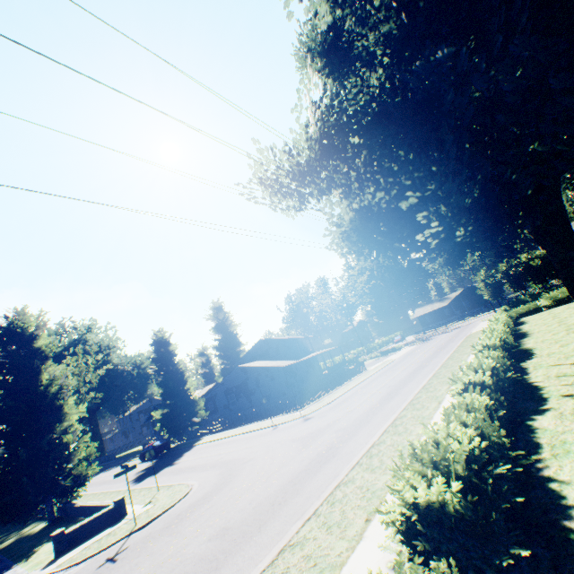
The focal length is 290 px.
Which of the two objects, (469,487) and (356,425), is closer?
(469,487)

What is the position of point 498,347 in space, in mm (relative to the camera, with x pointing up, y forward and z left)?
(-3347, 15867, -11677)

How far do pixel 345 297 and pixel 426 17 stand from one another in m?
69.4

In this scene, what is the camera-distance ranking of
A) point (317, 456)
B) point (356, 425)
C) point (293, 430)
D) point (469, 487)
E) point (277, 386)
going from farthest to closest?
point (277, 386) → point (293, 430) → point (356, 425) → point (317, 456) → point (469, 487)

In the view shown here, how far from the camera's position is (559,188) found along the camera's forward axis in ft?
45.4

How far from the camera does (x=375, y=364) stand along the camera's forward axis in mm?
40812

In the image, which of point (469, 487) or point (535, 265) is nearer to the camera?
point (469, 487)

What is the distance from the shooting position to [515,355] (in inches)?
641

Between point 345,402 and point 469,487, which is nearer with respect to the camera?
point 469,487

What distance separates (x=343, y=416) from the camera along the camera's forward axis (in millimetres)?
17703

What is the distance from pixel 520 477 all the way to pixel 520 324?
2677cm

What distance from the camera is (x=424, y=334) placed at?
6444 cm

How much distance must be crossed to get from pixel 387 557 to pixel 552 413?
6734 mm

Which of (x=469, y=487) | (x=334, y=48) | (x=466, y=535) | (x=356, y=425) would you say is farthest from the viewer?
(x=356, y=425)

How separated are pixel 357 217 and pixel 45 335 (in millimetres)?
25605

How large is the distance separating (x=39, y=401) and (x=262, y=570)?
22.2 metres

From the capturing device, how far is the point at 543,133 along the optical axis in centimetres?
707

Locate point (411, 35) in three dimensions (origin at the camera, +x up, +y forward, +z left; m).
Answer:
(7.68, 8.76, -3.79)

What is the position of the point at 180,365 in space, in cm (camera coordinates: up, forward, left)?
(-1125, 4116, 1524)

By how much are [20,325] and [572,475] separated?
31294 millimetres

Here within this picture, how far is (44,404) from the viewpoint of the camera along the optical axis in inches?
810

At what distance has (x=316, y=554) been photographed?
608cm

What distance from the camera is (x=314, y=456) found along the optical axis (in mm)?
12523
